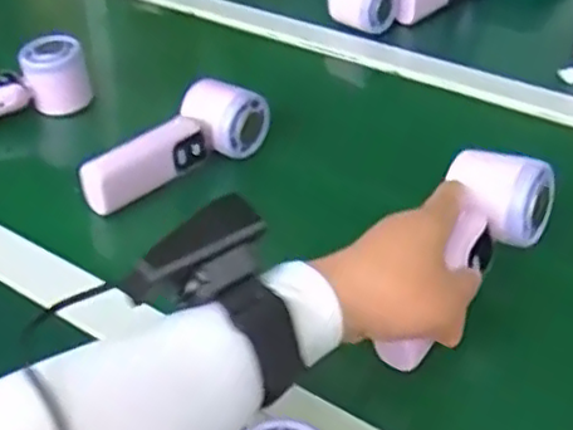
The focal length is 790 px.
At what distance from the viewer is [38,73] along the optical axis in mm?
707

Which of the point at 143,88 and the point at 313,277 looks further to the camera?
the point at 143,88

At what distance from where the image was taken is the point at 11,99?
70.5 centimetres

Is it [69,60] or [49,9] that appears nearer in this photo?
[69,60]

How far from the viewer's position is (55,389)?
0.990 ft

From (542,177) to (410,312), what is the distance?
0.525ft

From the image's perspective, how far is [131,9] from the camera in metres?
1.034

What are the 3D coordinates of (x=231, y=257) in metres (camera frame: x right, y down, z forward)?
(-0.026, 0.020, 0.369)

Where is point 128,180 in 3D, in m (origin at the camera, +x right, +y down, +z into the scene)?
(-0.121, -0.026, 0.600)

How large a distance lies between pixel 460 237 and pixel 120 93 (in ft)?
2.510

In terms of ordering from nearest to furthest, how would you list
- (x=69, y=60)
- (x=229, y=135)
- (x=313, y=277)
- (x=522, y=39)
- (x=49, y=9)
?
(x=313, y=277) < (x=229, y=135) < (x=69, y=60) < (x=522, y=39) < (x=49, y=9)

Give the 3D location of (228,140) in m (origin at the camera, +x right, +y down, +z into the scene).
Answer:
(-0.048, -0.061, 0.645)

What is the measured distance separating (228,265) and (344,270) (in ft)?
0.217

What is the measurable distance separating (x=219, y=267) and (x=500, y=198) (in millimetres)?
211

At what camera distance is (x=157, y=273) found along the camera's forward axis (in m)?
0.349

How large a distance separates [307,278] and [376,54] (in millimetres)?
507

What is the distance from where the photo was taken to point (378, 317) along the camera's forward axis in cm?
39.5

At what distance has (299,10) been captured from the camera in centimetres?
105.7

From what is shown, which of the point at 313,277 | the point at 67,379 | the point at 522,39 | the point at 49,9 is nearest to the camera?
the point at 67,379

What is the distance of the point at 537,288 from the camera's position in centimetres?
62.8

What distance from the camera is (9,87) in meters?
0.702

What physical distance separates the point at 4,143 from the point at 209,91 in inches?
8.54

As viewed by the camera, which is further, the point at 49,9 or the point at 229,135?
the point at 49,9
